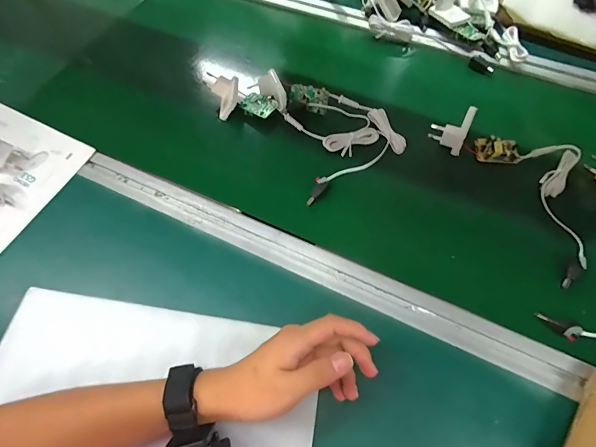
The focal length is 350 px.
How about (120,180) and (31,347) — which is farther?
(120,180)

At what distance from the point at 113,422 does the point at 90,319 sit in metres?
0.132

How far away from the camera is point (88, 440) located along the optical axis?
11.10 inches

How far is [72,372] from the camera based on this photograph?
1.158 ft

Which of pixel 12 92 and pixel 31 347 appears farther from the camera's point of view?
pixel 12 92

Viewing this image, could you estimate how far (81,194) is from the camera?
1.508ft

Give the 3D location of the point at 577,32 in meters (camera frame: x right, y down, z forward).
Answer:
(0.443, -0.303, 0.553)

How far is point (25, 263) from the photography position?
43.1cm

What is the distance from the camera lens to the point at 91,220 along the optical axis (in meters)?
0.454

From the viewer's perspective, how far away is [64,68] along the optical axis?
0.605 m

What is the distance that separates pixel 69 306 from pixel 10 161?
0.810ft

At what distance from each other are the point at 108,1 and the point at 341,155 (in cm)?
65.2

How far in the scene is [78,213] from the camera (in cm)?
45.4

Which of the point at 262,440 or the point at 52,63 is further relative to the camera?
the point at 52,63

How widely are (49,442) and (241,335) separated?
6.77 inches

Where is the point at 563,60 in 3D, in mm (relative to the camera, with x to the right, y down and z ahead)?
(409, -252, 539)

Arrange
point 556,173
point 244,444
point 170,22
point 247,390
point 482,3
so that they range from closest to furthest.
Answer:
point 247,390
point 244,444
point 556,173
point 482,3
point 170,22

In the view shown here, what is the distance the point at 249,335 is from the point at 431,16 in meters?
0.581

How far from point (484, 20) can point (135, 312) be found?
0.657m

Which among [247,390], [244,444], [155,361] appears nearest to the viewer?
[247,390]

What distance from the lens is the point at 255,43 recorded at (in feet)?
3.272

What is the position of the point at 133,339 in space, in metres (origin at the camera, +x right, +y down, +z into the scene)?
(-0.175, 0.123, 0.371)

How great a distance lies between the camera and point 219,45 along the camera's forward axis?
0.953 m
